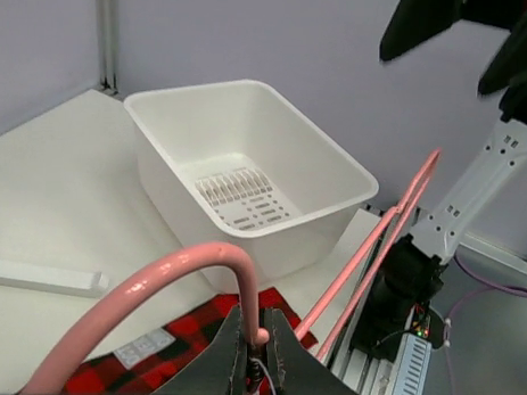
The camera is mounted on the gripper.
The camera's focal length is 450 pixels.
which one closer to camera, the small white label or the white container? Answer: small white label
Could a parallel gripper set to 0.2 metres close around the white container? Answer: No
